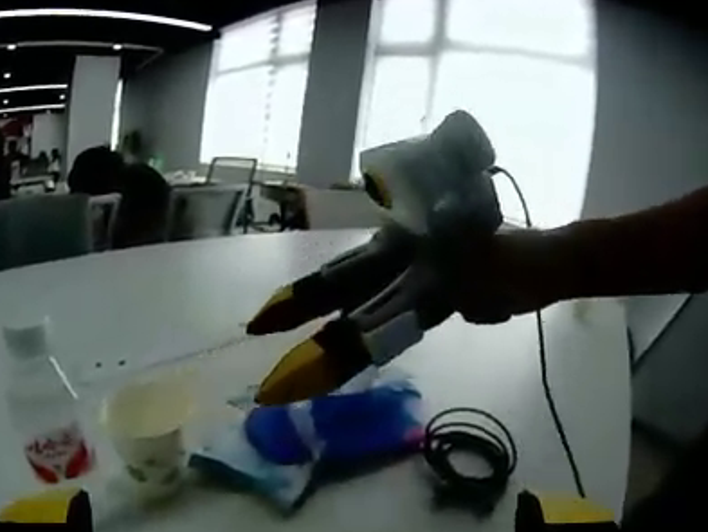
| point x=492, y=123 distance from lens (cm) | 221.6 |
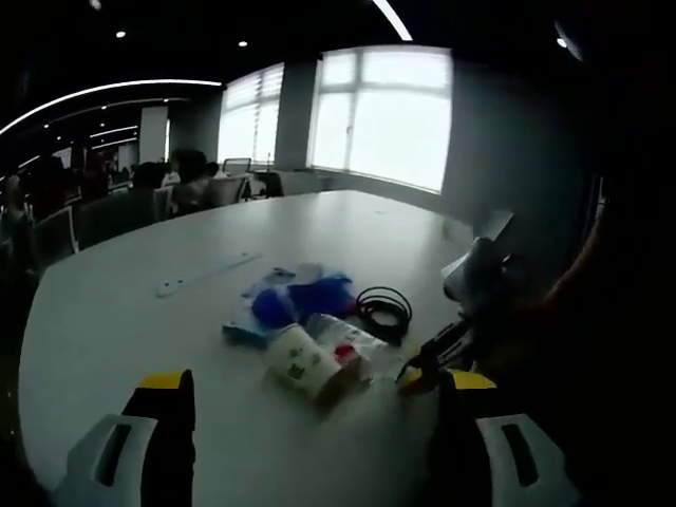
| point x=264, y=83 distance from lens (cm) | 259.4 |
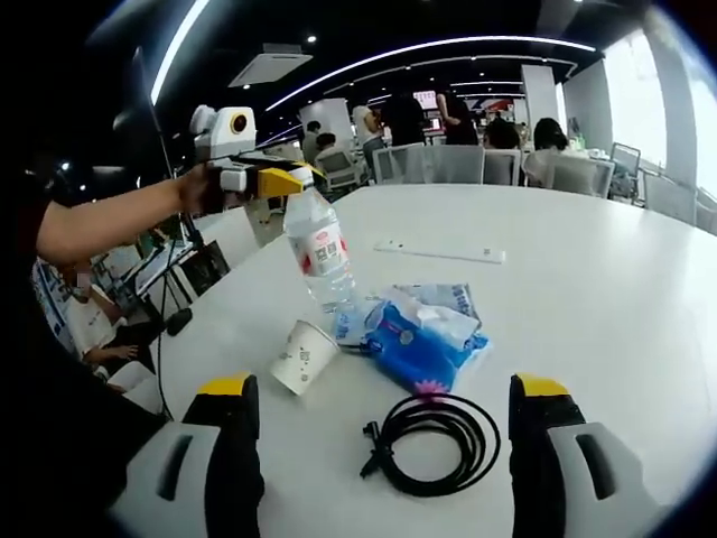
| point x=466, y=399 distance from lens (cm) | 22.2 |
